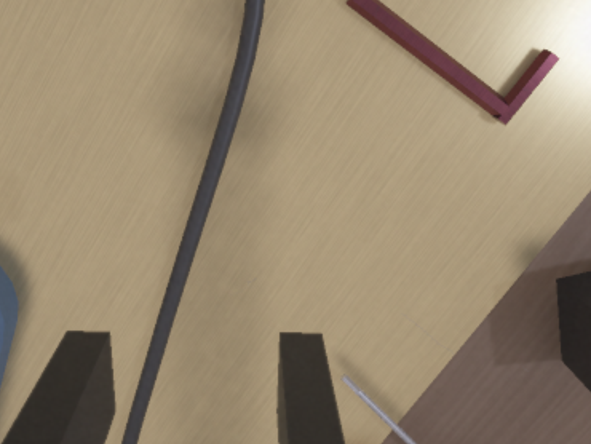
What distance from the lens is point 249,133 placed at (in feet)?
0.682

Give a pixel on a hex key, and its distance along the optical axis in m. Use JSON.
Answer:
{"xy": [448, 63], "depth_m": 0.199}

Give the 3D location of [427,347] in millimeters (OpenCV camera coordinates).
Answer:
(57, 54, 250)

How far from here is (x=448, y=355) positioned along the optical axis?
0.828ft

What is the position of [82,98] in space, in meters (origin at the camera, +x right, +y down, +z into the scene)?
(-0.077, -0.045, 0.197)

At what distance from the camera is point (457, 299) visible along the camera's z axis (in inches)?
9.55

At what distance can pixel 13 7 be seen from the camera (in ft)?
0.603

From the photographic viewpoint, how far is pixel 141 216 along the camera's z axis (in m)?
0.215

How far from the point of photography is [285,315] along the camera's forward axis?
23.7 centimetres

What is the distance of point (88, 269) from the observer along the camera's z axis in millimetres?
221

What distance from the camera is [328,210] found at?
0.729 feet
